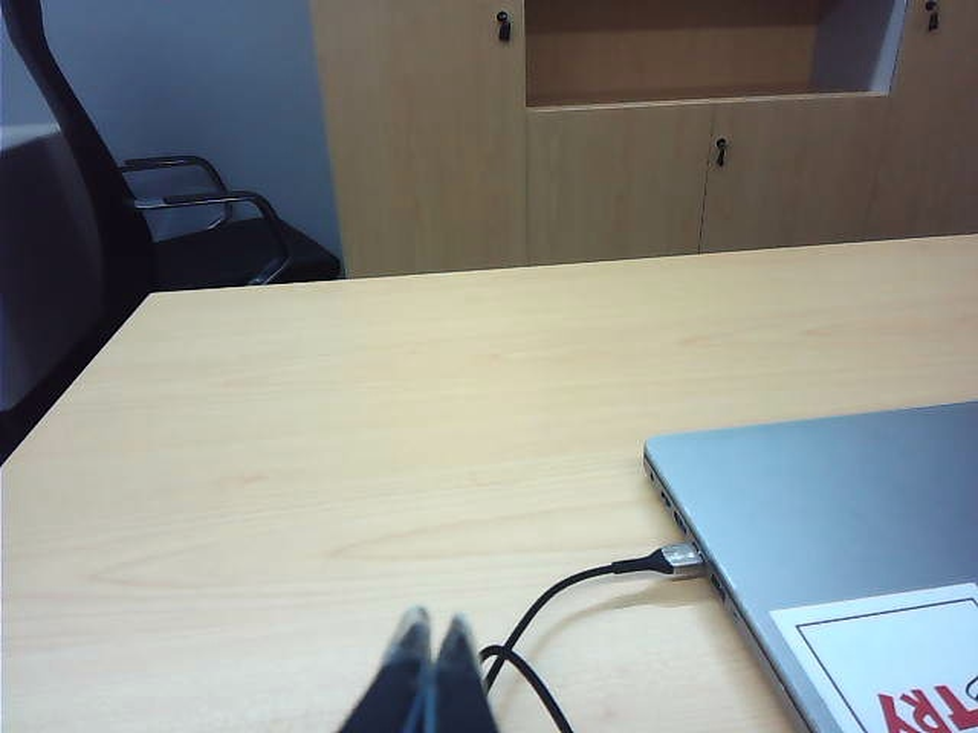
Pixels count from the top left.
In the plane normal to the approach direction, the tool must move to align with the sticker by 15.1 centimeters to the right and 13.9 centimeters down.
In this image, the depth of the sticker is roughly 25.6 centimeters.
